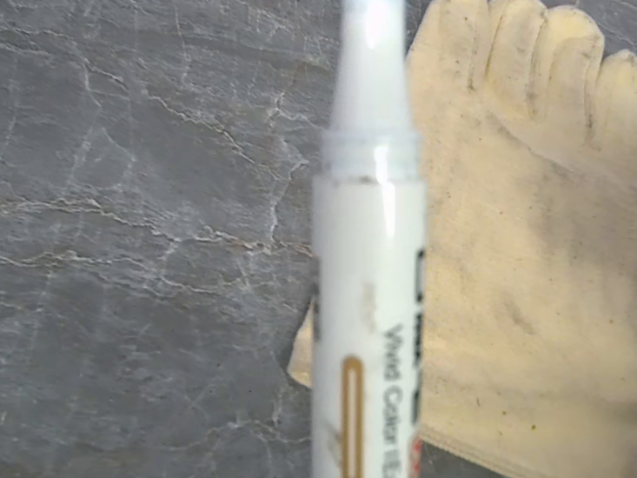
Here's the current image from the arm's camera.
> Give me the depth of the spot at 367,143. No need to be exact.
61 millimeters
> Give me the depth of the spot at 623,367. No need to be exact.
217 millimeters
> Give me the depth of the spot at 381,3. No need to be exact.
63 millimeters
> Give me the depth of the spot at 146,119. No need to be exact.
225 millimeters
